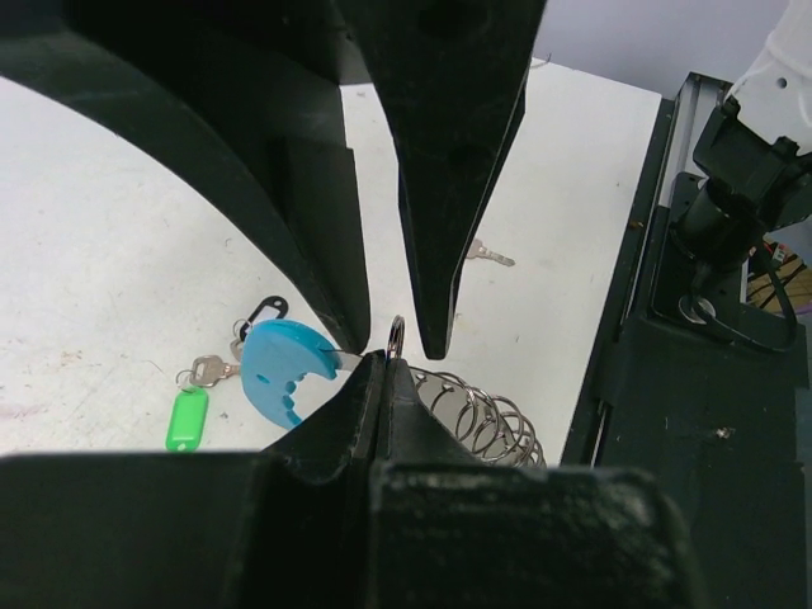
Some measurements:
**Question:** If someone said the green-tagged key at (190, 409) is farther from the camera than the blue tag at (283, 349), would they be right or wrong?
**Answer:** right

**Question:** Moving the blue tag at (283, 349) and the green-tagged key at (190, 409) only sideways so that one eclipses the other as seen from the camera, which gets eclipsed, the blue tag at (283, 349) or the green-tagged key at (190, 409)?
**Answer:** the green-tagged key

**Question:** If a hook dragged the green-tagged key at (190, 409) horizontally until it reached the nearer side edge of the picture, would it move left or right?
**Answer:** left

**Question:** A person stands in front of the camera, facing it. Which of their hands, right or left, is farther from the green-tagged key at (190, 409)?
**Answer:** left

